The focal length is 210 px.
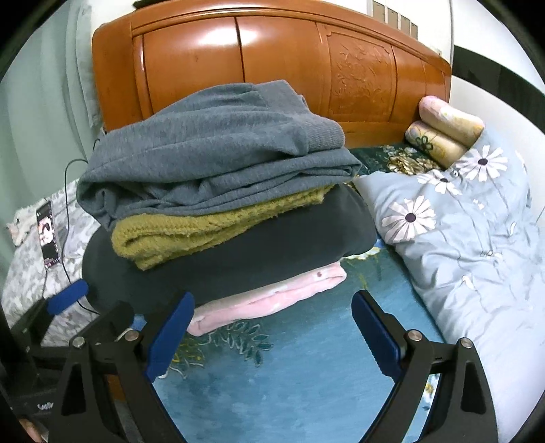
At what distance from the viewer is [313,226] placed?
0.219 meters

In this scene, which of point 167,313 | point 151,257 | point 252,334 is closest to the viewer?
point 167,313

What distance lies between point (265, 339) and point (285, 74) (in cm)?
67.0

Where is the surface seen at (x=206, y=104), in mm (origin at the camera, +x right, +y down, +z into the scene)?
(-76, -152, 204)

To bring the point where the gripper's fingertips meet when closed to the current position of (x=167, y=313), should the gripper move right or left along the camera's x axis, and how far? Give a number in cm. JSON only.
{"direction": "left", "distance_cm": 4.9}

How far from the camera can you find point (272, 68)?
464mm

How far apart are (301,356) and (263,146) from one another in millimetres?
298

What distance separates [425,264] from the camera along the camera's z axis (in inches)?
13.37

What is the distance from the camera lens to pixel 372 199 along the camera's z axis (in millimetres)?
491

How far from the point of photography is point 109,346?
54mm

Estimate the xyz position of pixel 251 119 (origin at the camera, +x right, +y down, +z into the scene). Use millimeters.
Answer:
(-16, -93, 153)

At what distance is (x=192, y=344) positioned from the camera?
29.1 centimetres

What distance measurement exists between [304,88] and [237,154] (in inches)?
22.65

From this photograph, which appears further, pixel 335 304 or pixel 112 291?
pixel 335 304

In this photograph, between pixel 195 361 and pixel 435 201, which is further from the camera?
pixel 435 201

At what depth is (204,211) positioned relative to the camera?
16.0 centimetres

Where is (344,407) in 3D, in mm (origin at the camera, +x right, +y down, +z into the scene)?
(110, 263, 221)

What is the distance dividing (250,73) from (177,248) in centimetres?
54.0

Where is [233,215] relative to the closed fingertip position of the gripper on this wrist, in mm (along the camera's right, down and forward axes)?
(-33, -51, 42)

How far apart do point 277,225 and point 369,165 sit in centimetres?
63.5

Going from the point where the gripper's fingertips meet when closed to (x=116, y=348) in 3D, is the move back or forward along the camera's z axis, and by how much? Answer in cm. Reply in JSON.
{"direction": "back", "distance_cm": 7.5}

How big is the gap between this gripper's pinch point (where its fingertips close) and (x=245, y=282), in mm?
86

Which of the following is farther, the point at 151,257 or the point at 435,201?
the point at 435,201

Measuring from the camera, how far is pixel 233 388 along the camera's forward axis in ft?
0.809

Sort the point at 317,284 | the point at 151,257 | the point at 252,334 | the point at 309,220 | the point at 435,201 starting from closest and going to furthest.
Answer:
1. the point at 151,257
2. the point at 309,220
3. the point at 252,334
4. the point at 317,284
5. the point at 435,201

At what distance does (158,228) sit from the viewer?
146 millimetres

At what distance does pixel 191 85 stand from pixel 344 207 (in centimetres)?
49.7
